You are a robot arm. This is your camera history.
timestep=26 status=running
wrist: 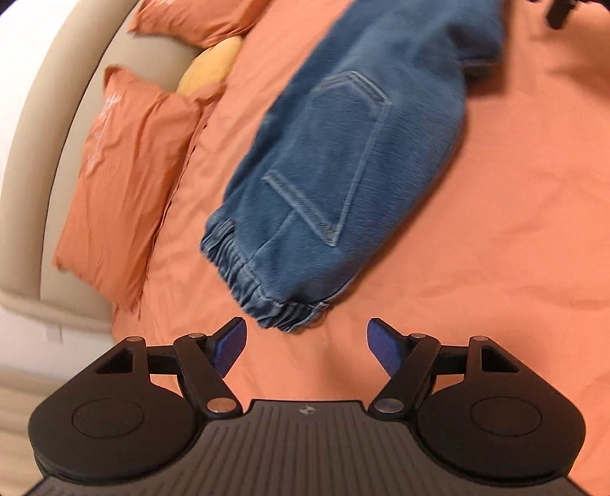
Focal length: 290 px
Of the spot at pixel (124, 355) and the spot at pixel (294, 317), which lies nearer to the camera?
spot at pixel (124, 355)

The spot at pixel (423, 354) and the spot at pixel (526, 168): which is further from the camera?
spot at pixel (526, 168)

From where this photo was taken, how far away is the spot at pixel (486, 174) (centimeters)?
17

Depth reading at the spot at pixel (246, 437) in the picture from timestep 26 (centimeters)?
5

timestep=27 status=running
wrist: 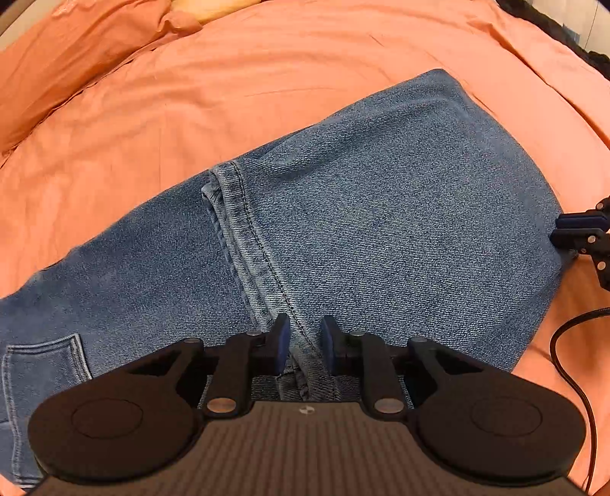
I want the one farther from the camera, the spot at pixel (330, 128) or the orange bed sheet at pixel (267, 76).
orange bed sheet at pixel (267, 76)

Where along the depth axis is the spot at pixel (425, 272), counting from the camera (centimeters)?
14

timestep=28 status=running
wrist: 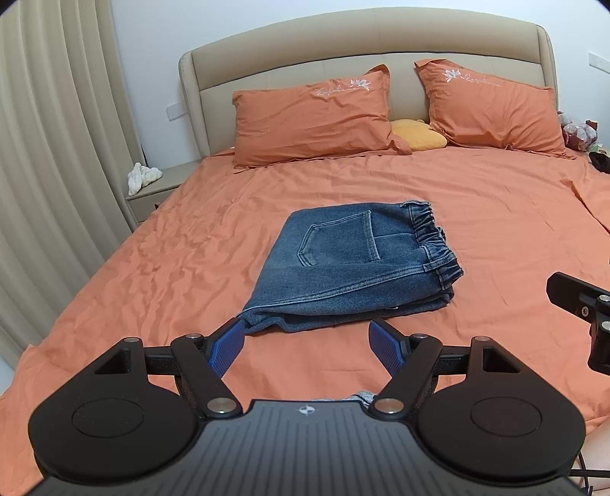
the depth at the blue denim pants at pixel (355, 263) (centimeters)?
42

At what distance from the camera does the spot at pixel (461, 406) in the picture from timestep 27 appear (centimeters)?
5

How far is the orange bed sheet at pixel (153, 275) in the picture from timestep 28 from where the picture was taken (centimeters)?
57

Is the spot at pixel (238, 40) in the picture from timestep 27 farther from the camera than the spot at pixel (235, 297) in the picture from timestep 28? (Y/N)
N

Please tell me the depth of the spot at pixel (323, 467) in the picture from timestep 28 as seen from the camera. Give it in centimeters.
4

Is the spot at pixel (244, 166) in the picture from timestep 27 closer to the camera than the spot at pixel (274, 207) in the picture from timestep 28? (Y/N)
Y

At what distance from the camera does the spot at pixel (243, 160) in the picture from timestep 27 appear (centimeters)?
16

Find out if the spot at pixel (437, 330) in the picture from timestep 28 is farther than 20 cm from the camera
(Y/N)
Y

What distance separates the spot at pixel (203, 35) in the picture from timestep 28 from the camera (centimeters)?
107

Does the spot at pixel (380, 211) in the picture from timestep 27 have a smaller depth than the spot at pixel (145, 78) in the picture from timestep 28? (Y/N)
Y

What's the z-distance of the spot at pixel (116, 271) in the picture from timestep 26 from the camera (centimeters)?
66

